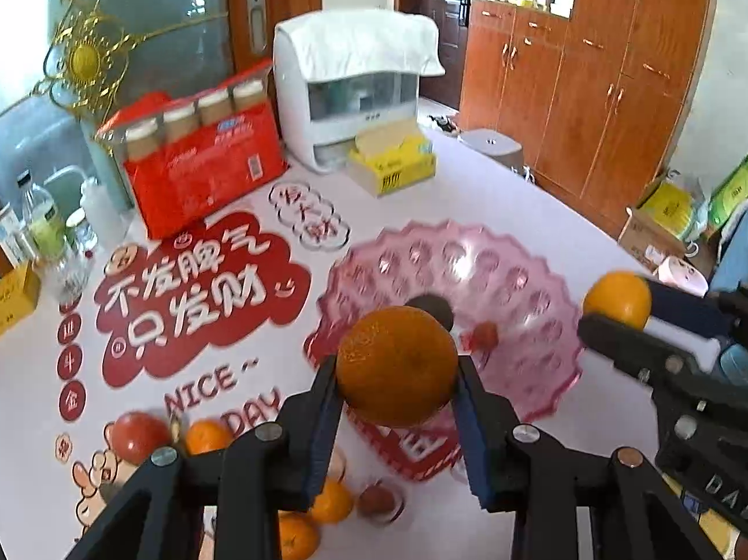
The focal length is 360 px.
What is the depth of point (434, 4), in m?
2.396
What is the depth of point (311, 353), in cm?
38.4
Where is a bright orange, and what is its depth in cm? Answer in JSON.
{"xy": [398, 360], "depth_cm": 10.3}
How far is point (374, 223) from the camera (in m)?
0.545
